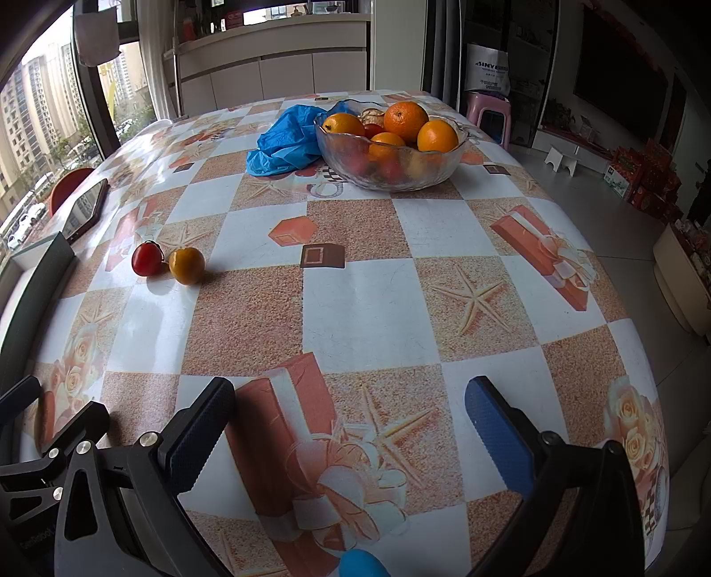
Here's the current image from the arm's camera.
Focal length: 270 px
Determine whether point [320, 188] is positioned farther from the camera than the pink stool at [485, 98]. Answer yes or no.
no

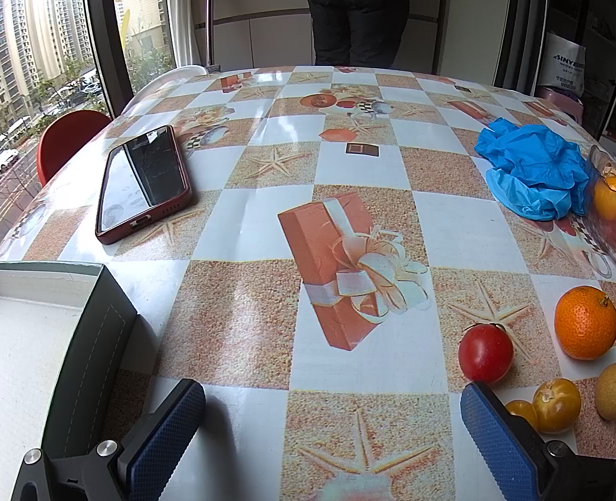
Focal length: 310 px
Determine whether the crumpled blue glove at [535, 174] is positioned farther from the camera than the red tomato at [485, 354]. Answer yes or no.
yes

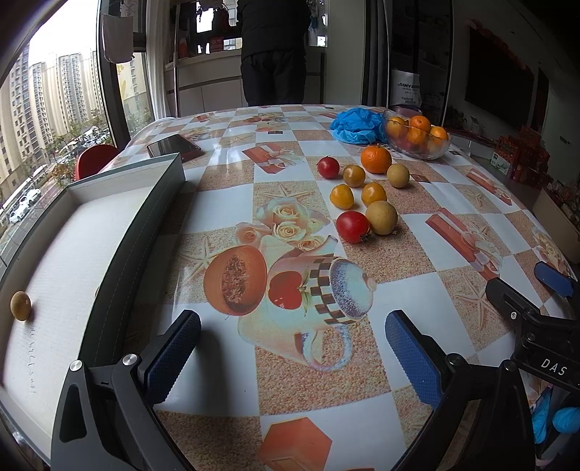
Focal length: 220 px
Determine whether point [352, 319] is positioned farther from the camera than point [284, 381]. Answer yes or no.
yes

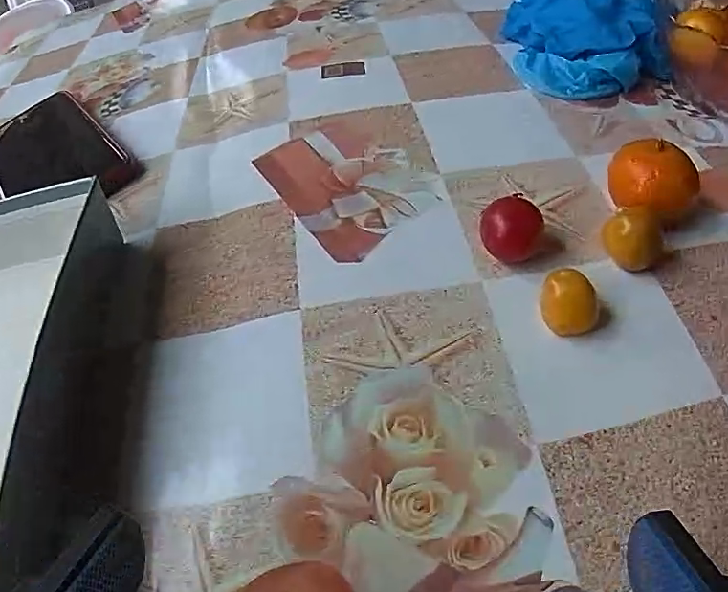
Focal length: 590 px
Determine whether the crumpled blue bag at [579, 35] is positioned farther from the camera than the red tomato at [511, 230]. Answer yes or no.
yes

